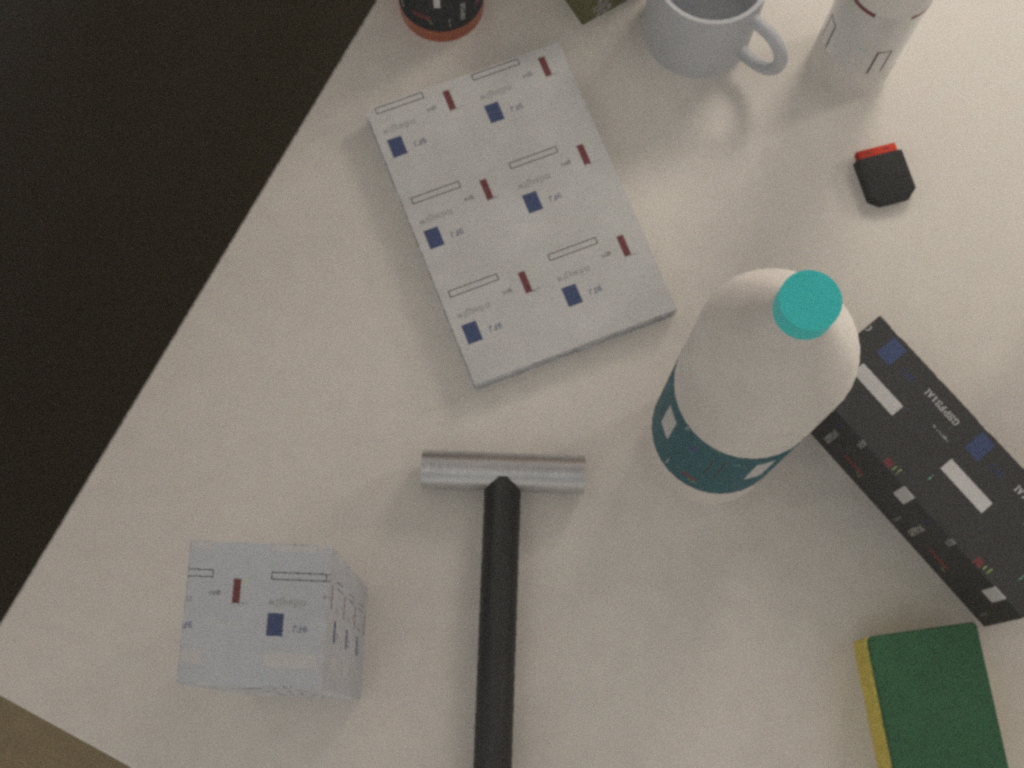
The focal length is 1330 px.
In this image, is pixel (x=856, y=687) over 200 centimetres away from the camera? Write 1 for yes and 0 for no.
0
So how far away from us is the hammer at (x=499, y=570) in this picture? I need it in centimeters.
87.5 centimetres
Based on this photo, what's the distance between pixel (x=907, y=73) and the plug at (x=883, y=175)? I need it in centimeters.
9.3 centimetres
More than 40 centimetres between the camera and the bottle at (x=751, y=382)? Write 1 for yes and 0 for no.
1
depth from camera for the box at (x=933, y=474)
I need it in centimeters.
85.0 centimetres
How far is pixel (x=529, y=350) from where the picture was taken? I need it in centimeters.
92.3 centimetres
